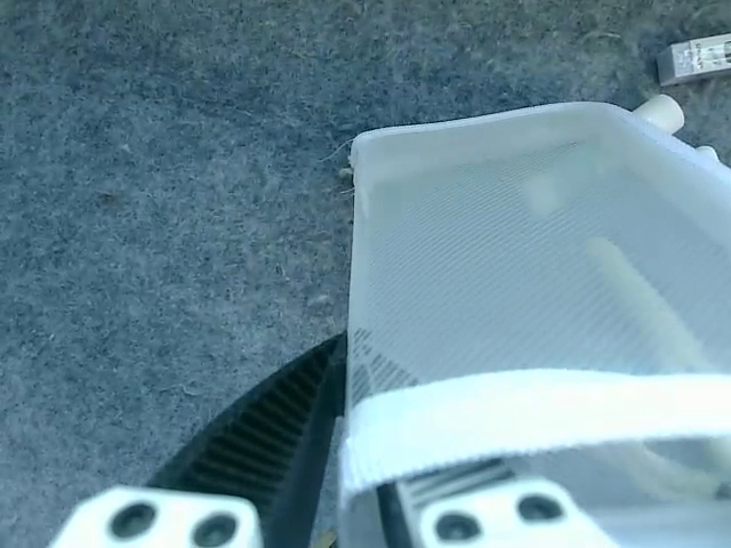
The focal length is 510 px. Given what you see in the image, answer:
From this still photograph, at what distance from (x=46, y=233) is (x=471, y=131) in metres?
0.228

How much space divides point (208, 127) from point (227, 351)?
0.118 m

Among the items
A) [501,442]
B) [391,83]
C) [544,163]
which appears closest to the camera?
[501,442]

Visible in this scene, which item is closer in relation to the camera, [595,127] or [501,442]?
[501,442]

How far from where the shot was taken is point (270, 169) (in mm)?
268

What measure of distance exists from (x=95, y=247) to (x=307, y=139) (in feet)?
0.419

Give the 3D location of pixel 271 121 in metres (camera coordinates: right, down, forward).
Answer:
(-0.048, -0.079, 0.265)

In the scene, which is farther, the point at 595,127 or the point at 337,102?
the point at 337,102

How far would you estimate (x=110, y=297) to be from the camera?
0.914 feet

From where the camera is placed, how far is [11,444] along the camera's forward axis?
28.8 cm

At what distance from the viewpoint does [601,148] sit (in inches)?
9.20

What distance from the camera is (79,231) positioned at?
0.907 feet

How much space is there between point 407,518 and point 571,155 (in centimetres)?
20.2

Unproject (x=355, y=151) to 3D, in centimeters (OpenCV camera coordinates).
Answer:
(-0.5, -6.3, 25.9)

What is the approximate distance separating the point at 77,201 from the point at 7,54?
0.281ft

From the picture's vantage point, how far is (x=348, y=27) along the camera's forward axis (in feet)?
0.850

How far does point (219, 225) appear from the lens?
0.272 metres

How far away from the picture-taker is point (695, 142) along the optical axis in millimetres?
254

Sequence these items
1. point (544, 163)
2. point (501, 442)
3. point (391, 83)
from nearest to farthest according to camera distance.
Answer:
point (501, 442) → point (544, 163) → point (391, 83)

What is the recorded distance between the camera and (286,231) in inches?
10.63

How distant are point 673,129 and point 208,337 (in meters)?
0.253

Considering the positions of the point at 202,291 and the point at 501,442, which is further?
the point at 202,291

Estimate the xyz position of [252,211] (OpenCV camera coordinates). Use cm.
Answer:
(-5.9, -3.3, 27.0)
